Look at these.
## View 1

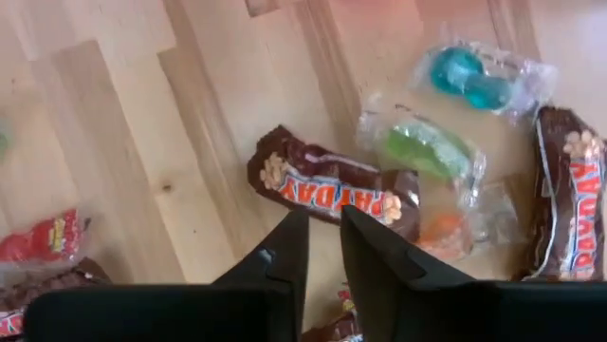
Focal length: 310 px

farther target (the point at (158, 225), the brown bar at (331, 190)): The point at (158, 225).
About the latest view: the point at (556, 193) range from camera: 15.3 cm.
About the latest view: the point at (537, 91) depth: 16.7 cm.
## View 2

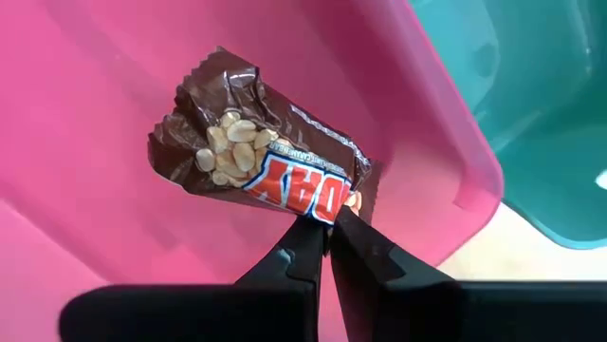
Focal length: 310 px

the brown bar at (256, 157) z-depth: 8.0 cm.
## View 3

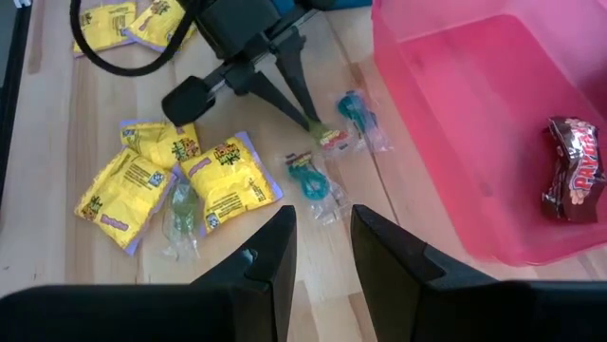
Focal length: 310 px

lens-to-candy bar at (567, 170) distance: 24.2 cm.
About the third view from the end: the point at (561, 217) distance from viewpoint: 15.2 cm.
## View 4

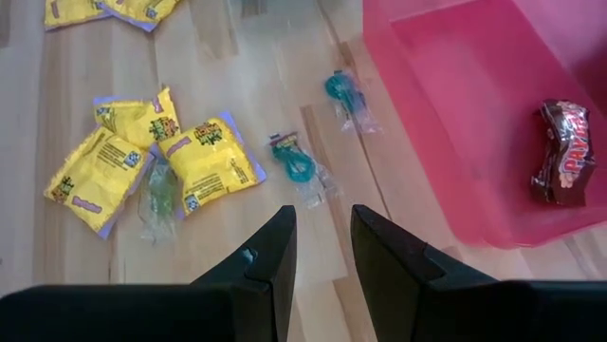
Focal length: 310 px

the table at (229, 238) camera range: 25.0 cm.
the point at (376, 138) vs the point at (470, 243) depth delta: 3.7 cm.
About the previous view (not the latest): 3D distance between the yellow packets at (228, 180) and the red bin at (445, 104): 22.1 cm.
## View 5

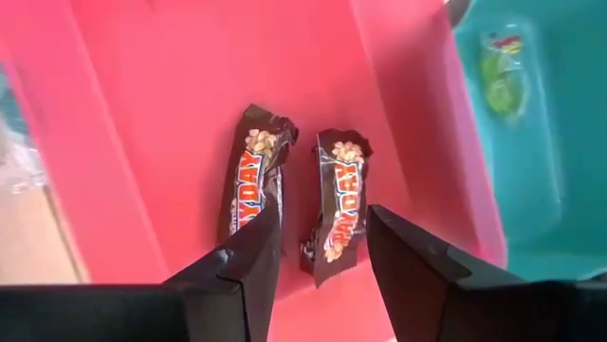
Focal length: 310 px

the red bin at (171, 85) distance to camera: 18.2 cm.
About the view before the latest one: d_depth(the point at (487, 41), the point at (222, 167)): 5.0 cm.
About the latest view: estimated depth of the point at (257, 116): 18.3 cm.
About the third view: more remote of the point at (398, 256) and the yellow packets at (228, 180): The yellow packets at (228, 180).
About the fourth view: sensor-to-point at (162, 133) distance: 27.5 cm.
